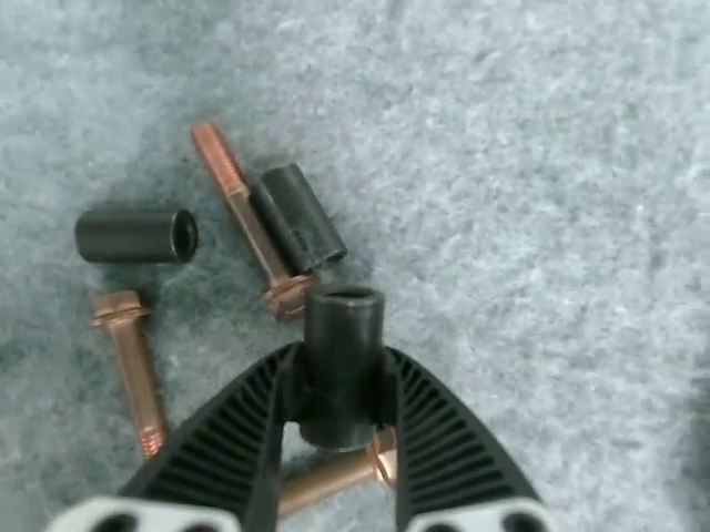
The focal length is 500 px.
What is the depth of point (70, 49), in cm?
18.4
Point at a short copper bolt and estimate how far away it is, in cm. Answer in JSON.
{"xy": [356, 468], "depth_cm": 15.1}
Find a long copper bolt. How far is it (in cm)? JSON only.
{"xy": [119, 310], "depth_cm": 15.9}
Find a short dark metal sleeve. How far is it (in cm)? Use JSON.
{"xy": [129, 237], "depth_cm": 16.0}
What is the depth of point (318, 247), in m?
0.156
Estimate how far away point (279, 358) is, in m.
0.106
